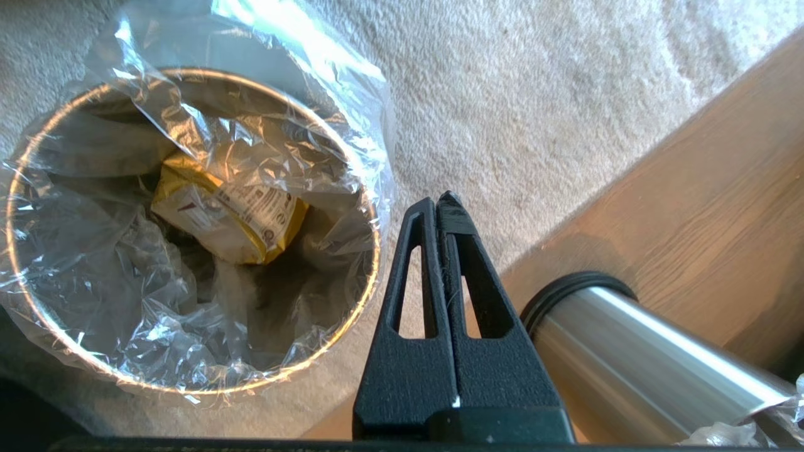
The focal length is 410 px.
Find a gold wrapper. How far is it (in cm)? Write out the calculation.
Pixel: (230, 216)
Opposite edges: (156, 190), (292, 240)
Span in pixels = sqrt((292 - 156)^2 + (240 - 190)^2) = 145 px
Physical span: about 12.9 cm
Depth = focal length * physical span / span in pixels = 410 * 12.9 / 145 = 36.5 cm
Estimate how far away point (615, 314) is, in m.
0.555
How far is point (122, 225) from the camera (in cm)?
30.2
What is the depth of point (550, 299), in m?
0.635
